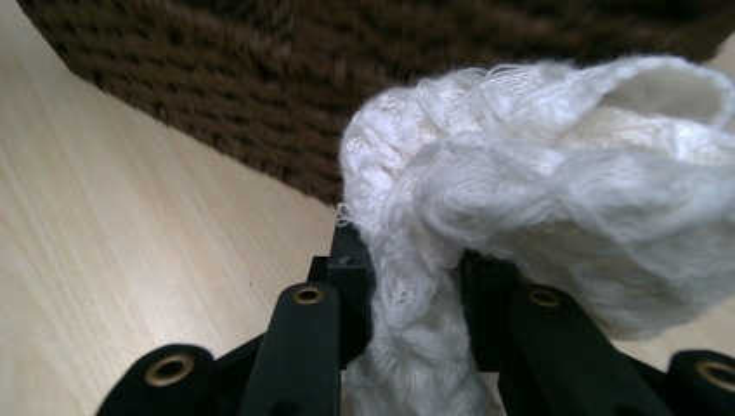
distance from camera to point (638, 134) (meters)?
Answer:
The distance between the lens and point (638, 134) is 0.062 m.
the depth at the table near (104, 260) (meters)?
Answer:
The table near (104, 260) appears at a camera distance of 0.150 m.
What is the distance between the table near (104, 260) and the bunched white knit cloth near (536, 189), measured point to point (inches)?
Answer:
As the crow flies, the table near (104, 260) to the bunched white knit cloth near (536, 189) is 6.4 in.
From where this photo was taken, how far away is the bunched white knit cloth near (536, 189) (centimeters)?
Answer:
The bunched white knit cloth near (536, 189) lies at roughly 6.0 cm from the camera.
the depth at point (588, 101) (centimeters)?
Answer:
The distance between the lens and point (588, 101) is 6.1 cm.
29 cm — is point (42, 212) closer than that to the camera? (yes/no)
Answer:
Yes
